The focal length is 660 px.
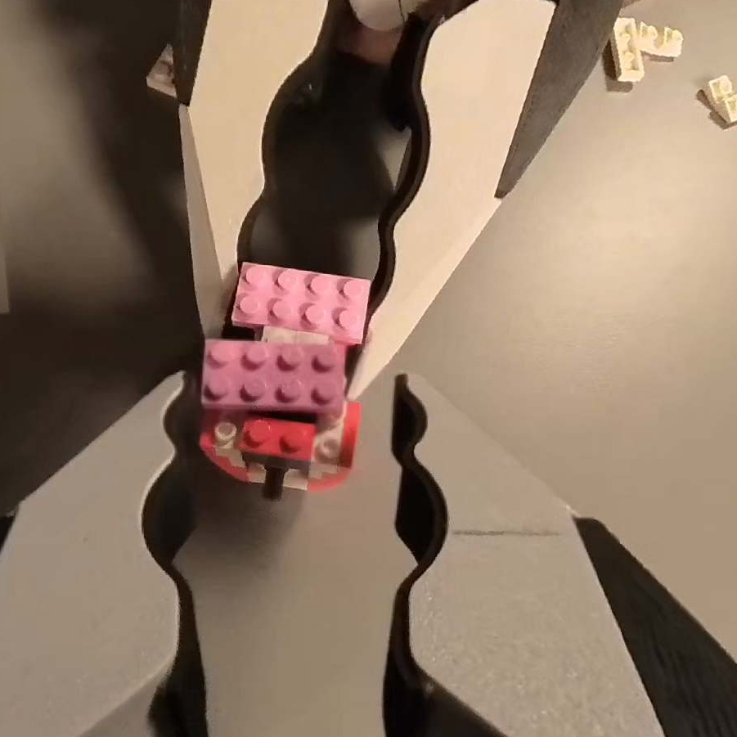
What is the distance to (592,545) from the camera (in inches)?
3.56

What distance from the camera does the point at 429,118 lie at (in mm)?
160

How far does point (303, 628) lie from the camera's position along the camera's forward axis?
0.17 metres

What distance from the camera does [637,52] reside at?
0.25 m

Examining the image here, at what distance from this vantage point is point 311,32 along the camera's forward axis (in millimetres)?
154

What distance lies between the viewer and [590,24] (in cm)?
15.9

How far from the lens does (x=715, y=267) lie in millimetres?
232

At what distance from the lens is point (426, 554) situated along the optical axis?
0.10 meters

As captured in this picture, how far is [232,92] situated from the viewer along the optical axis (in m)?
0.16

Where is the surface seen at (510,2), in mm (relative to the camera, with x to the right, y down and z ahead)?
(29, -77, 156)
